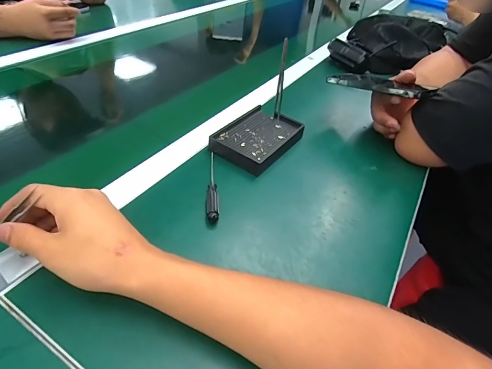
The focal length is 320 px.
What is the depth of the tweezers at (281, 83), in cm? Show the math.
Edge pixels: (287, 37), (276, 119)
Physical span parallel to the image plane ≈ 12.5 cm
Span in pixels = √((287 − 276)² + (119 − 37)²) = 83 px
Depth = focal length × physical span / span in pixels = 320 × 12.5 / 83 = 48.2 cm
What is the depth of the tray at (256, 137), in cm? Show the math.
Edge pixels: (208, 146), (304, 125)
Physical span parallel to the image plane ≈ 14.9 cm
Span in pixels = √((304 − 208)² + (146 − 125)²) = 98 px
Depth = focal length × physical span / span in pixels = 320 × 14.9 / 98 = 48.7 cm
